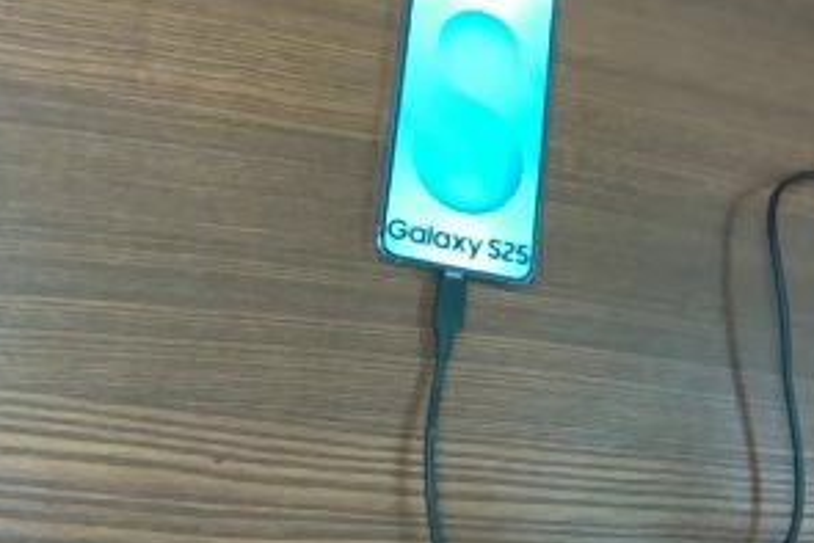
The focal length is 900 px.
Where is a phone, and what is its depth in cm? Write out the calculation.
Pixel: (478, 31)
Edge pixels: (396, 105), (544, 122)
Size in pixels = sqrt((544 - 396)^2 + (122 - 105)^2) = 149 px
True size ≈ 6.8 cm
Depth = focal length * true size / size in pixels = 900 * 6.8 / 149 = 41.1 cm
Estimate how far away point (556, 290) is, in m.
0.397
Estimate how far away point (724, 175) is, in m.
0.434
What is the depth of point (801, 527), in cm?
41.7
